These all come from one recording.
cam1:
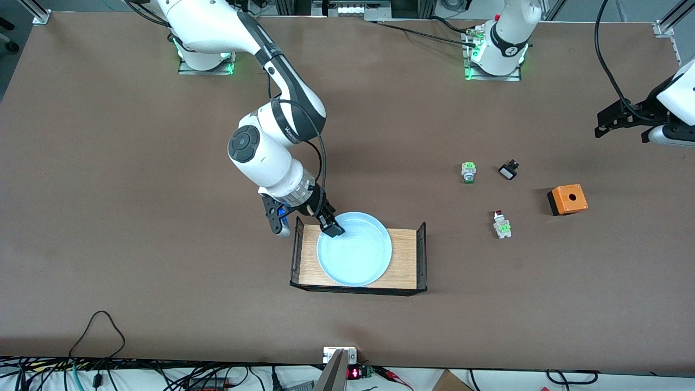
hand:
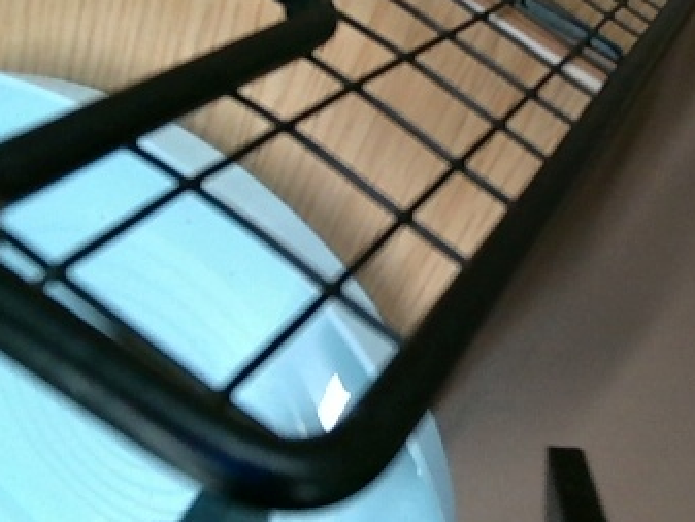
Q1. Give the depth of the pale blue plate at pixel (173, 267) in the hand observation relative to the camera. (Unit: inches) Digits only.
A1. 6.7

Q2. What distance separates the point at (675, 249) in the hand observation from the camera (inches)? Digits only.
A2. 11.5

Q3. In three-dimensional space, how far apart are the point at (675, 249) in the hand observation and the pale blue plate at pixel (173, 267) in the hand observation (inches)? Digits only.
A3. 7.9

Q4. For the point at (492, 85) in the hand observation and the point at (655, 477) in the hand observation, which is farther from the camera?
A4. point at (655, 477) in the hand observation

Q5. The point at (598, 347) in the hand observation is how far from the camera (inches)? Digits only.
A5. 13.0

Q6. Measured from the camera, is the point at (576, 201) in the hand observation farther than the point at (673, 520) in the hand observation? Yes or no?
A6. No

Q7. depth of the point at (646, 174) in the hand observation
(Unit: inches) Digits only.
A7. 11.1

